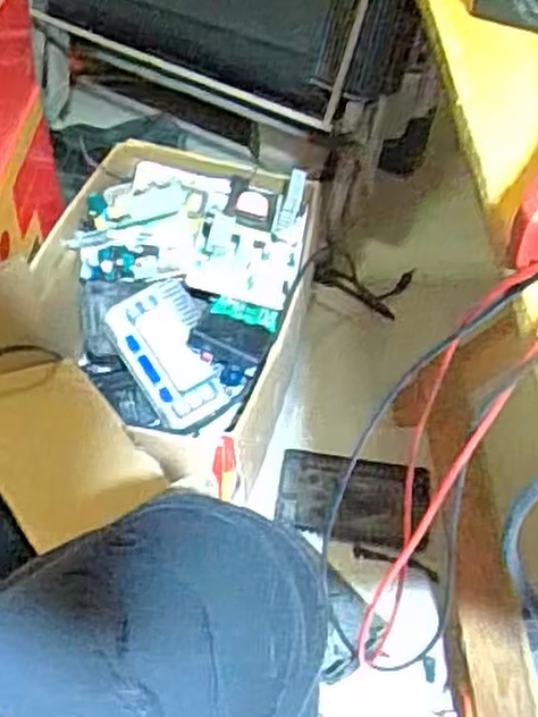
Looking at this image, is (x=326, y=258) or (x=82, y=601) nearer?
(x=82, y=601)

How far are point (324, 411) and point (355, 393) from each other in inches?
1.78

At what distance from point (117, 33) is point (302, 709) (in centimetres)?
89.4

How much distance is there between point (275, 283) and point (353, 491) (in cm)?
24.1

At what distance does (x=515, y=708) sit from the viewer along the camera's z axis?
691 mm

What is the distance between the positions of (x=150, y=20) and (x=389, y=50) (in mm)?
292

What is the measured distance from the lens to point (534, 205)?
0.36m

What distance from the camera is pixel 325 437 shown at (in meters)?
1.07

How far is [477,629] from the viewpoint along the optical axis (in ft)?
2.47

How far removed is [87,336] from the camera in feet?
2.95

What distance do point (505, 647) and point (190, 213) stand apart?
51.7 cm

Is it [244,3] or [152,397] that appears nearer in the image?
[152,397]

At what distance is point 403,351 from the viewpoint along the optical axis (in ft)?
3.51

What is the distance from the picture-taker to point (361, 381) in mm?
1077

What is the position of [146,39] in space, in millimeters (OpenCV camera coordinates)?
(-147, -383, 1019)

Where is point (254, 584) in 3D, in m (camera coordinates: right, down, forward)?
(-0.006, 0.094, 0.355)

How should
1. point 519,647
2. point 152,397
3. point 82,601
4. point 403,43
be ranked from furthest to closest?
point 403,43, point 152,397, point 519,647, point 82,601

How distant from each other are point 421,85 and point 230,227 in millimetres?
278

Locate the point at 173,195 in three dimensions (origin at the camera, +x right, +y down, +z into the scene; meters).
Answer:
(-0.102, -0.172, 0.900)

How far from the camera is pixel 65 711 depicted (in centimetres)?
32.3

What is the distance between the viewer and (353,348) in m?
1.08

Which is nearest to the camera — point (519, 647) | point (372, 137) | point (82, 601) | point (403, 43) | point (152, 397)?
point (82, 601)
